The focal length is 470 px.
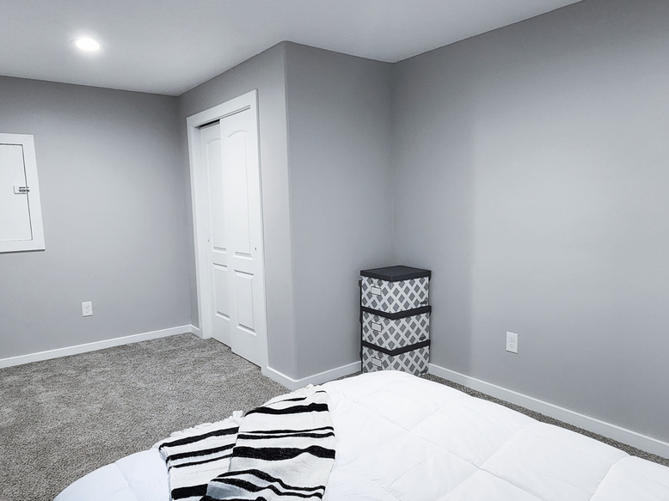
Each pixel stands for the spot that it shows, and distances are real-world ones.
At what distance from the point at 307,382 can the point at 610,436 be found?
74.0 inches

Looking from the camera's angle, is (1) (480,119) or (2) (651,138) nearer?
(2) (651,138)

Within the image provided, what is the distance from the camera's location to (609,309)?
254 centimetres

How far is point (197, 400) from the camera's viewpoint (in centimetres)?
320

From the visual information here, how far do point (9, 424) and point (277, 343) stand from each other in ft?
5.71

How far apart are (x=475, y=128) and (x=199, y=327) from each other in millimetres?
3167

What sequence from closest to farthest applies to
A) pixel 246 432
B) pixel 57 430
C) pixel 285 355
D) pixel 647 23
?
pixel 246 432 → pixel 647 23 → pixel 57 430 → pixel 285 355

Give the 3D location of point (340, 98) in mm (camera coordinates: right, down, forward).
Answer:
(39, -1085, 3419)

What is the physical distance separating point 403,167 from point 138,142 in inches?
100

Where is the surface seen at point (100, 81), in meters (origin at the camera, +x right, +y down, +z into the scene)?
(-1.98, -1.43, 4.05)

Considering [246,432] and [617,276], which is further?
[617,276]

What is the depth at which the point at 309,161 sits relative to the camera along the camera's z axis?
3.28 metres

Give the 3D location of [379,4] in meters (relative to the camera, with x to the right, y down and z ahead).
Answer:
(0.24, -1.33, 2.60)

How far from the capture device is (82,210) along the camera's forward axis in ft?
13.9

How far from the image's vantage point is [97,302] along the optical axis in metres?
4.35

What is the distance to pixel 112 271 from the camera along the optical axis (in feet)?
14.5

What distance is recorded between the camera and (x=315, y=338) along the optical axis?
341cm

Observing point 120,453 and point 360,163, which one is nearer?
point 120,453

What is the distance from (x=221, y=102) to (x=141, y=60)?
0.66 meters

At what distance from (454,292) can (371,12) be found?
1.89 metres

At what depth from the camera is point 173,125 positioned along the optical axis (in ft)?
15.4

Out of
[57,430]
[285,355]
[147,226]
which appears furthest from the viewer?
[147,226]

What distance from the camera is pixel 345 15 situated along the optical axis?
2.75m
